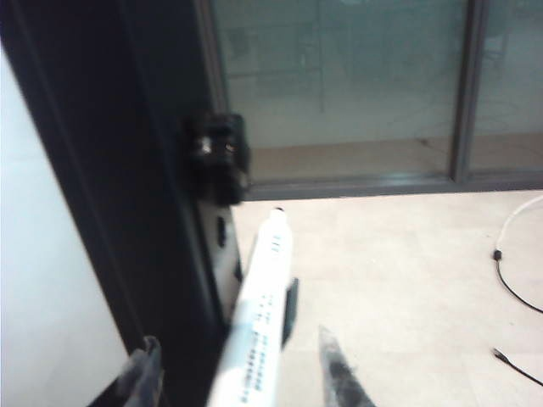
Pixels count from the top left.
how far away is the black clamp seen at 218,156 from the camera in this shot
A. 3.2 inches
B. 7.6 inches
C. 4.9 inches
A
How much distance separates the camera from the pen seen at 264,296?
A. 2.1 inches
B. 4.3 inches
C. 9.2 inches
B
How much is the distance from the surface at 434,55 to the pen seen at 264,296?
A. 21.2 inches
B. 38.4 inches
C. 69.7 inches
C
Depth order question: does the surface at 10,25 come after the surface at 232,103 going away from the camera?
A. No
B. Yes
A
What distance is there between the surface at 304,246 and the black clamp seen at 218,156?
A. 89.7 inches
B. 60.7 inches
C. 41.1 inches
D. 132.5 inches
B
